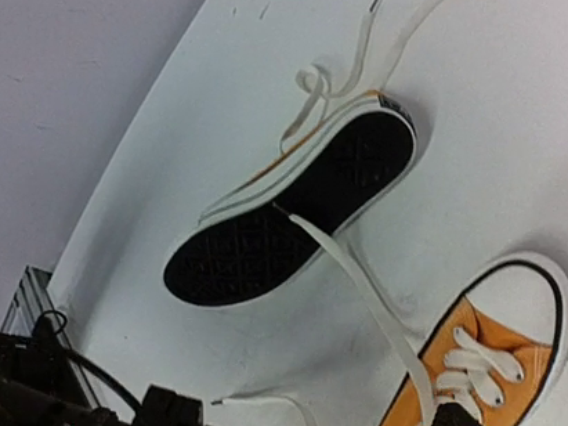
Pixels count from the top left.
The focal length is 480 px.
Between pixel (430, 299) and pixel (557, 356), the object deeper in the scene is pixel (430, 299).
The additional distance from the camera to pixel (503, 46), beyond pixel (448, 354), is eight centimetres.
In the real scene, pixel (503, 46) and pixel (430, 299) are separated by twenty-one centimetres, point to point.
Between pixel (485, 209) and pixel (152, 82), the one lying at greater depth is pixel (152, 82).
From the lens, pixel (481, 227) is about thirty-one centimetres away.
